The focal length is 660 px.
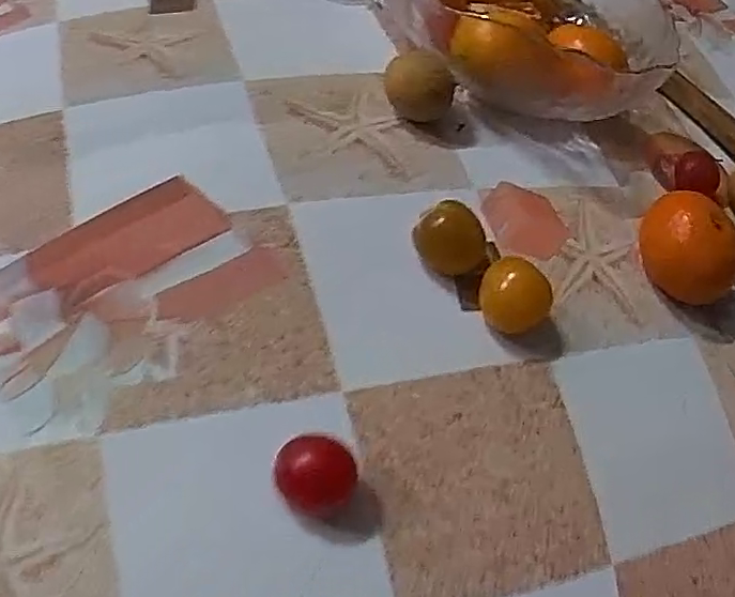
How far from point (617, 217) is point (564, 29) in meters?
0.076

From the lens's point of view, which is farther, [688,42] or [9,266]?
[688,42]

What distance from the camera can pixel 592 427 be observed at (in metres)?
0.186

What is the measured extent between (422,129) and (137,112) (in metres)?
0.100

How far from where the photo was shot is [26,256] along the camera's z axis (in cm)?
17.9

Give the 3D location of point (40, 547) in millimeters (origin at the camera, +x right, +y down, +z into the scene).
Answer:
(-79, 59, 137)

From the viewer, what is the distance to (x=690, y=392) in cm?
20.2

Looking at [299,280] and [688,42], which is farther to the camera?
[688,42]

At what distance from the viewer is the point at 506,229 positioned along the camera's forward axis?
0.218m

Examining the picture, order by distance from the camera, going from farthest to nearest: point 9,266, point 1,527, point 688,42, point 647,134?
1. point 688,42
2. point 647,134
3. point 9,266
4. point 1,527

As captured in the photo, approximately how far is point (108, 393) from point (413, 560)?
90mm

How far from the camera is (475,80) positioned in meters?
0.230

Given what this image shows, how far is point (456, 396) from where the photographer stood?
0.182 m

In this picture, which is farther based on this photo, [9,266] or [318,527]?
[9,266]

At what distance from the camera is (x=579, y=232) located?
22.5cm

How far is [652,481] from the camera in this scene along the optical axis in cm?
18.2

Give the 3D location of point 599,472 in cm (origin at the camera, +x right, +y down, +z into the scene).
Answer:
(6.9, 4.6, 17.9)

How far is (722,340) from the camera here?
0.218 metres

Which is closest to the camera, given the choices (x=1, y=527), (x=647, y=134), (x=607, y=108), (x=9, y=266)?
(x=1, y=527)

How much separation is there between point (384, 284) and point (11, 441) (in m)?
0.114

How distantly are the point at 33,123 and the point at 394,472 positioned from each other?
0.556 feet

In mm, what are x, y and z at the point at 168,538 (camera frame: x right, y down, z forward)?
(-47, 57, 146)
